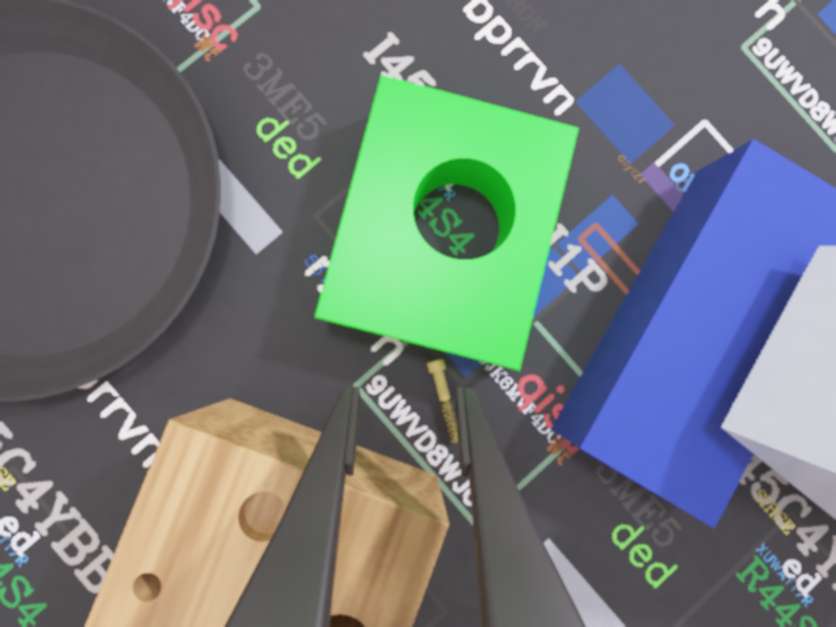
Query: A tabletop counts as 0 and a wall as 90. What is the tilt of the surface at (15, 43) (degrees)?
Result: 35
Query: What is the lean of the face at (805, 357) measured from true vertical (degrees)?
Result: 26
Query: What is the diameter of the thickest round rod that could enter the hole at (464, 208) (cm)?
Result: 3.4
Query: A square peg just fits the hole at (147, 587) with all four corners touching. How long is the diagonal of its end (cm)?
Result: 0.7
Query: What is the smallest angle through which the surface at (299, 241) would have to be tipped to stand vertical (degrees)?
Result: 90
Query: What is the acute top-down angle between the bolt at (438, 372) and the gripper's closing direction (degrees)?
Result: 75
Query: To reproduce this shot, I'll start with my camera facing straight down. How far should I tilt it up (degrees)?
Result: 4
